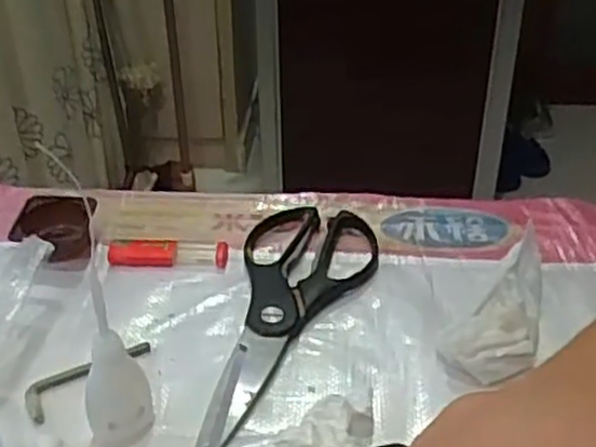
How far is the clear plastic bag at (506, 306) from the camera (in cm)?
45.7
